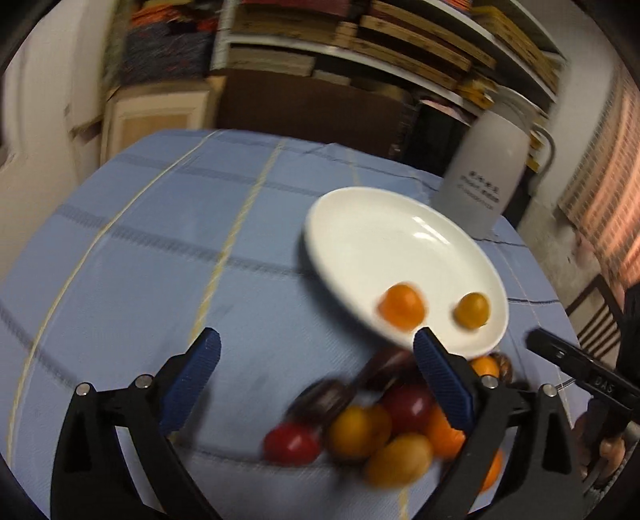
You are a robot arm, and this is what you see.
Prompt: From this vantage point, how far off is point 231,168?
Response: roughly 36.0 centimeters

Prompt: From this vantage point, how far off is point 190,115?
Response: roughly 83.5 centimeters

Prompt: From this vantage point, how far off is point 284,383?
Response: roughly 15.8 centimeters

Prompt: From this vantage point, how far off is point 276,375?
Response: roughly 16.0 centimeters

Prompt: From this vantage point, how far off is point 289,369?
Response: roughly 16.6 centimeters

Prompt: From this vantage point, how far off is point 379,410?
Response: roughly 12.9 centimeters

